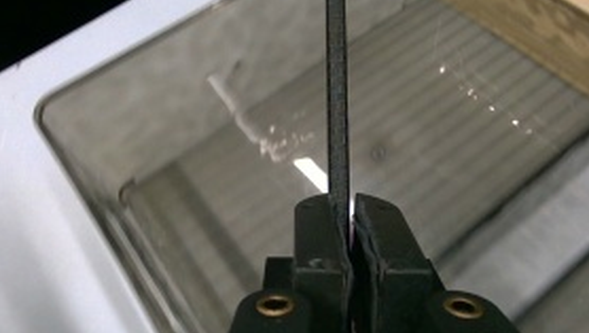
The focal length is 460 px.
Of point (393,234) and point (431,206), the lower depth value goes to point (393,234).
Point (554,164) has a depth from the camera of 23.8 centimetres.
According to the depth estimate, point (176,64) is 23.0 centimetres from the camera.
